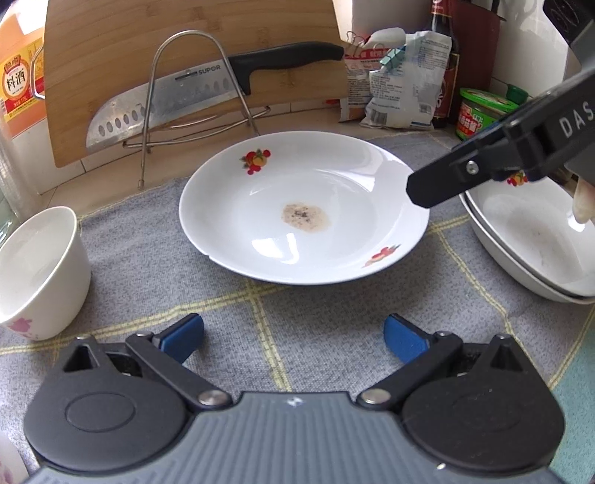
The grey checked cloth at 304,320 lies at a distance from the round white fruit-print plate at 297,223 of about 7.7 cm.
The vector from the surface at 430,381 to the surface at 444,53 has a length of 39.5 cm.
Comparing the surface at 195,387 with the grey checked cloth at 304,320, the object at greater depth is the grey checked cloth at 304,320.
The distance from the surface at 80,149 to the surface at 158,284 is 18.9 cm.
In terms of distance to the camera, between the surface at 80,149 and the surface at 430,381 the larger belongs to the surface at 80,149.
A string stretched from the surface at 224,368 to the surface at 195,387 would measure 7.5 cm.
